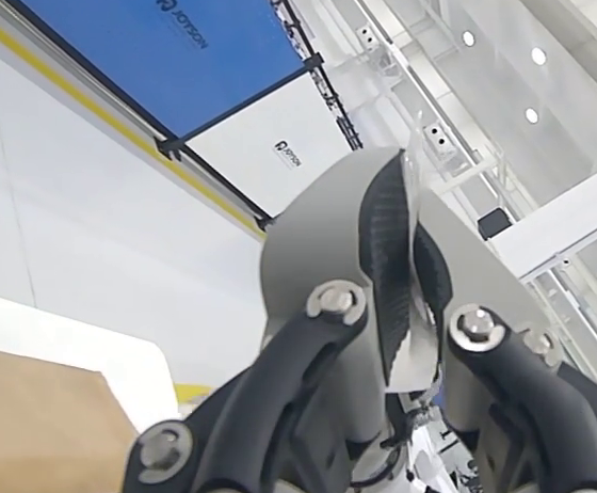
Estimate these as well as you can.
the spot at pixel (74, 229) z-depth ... 204.2 cm
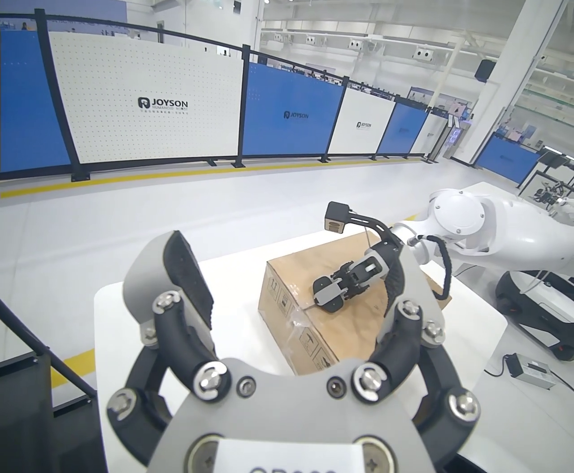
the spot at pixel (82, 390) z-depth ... 61.1 cm
